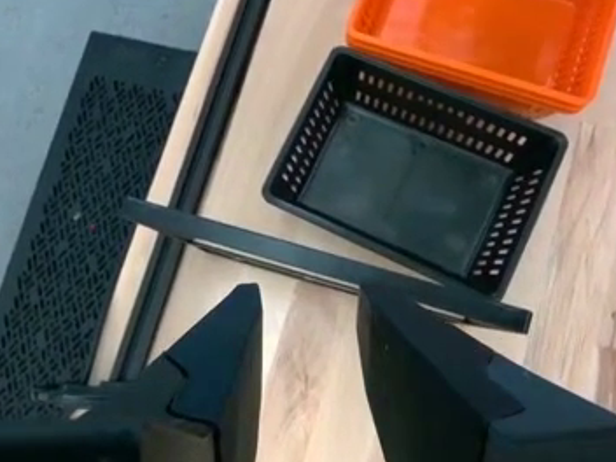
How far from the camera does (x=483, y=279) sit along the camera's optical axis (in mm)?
370

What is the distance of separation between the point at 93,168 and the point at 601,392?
2.113 ft

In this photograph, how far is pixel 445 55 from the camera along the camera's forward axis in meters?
0.42

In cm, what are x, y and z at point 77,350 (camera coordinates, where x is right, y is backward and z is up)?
(-30.4, -72.6, -15.8)

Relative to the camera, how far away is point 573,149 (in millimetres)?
461

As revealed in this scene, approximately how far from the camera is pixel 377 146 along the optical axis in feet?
1.37

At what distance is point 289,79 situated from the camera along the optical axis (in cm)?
44.0

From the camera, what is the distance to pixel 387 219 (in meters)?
0.41

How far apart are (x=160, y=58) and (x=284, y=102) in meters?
0.43

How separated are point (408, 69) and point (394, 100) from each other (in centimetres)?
2.7

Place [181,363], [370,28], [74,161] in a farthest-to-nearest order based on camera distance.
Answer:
[74,161] > [370,28] > [181,363]

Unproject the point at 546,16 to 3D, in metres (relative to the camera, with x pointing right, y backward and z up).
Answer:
(0.171, -0.417, 0.155)

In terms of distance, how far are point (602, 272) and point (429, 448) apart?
420 millimetres

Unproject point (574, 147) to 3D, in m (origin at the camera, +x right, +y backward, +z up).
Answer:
(0.208, -0.461, 0.066)

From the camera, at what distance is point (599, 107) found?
0.47m

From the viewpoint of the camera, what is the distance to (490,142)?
0.39m

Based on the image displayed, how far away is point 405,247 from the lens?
0.41 m

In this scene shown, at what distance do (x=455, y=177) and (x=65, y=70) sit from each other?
131.4 centimetres

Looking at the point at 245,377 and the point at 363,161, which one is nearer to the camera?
the point at 245,377

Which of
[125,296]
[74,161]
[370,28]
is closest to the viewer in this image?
[370,28]

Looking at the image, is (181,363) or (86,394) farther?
(86,394)

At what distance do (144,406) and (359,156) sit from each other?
1.205 ft
